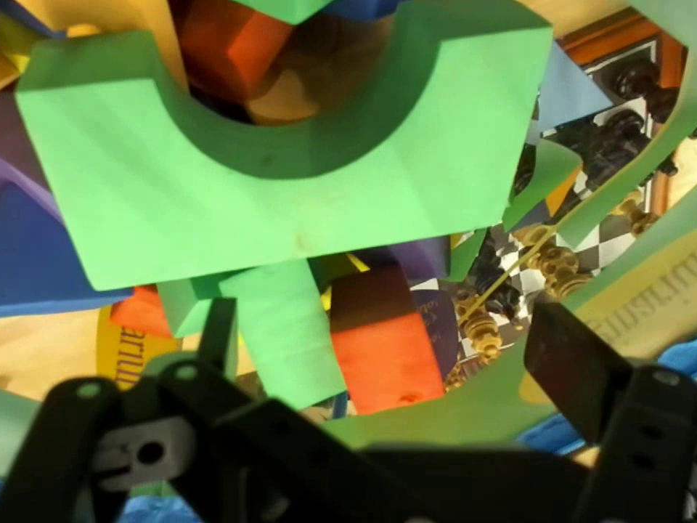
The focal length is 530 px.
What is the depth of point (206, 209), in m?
0.173
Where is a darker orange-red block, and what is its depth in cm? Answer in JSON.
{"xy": [231, 43], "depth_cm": 16.9}
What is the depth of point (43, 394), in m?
0.599
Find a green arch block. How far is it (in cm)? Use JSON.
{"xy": [271, 210], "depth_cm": 17.8}
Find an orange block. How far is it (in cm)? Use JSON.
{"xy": [388, 355], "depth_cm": 21.0}
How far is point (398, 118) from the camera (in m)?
0.166
